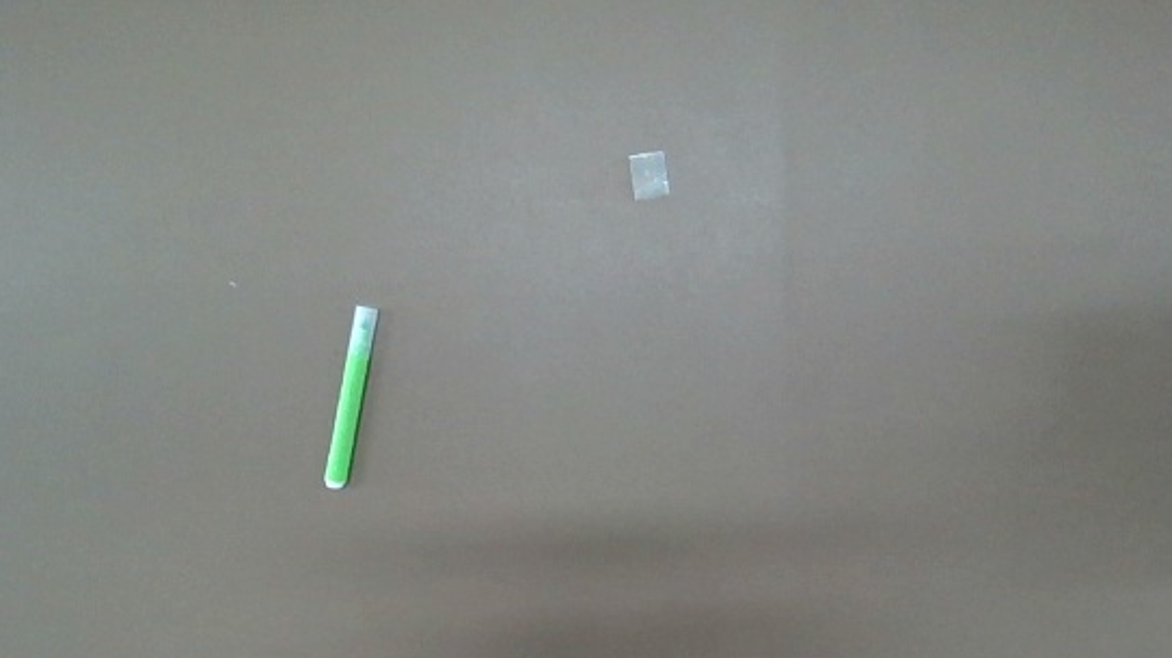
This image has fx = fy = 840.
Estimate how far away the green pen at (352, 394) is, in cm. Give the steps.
Physical size ≈ 13.2 cm
Opposite edges: (335, 489), (368, 306)
Size in the image = √((368 − 335)² + (489 − 306)²) = 186 px
Depth = focal length × physical size / size in the image = 840 × 13.2 / 186 = 59.6 cm
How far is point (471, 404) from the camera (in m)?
0.59
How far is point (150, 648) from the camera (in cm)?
62.9
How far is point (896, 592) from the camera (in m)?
0.60
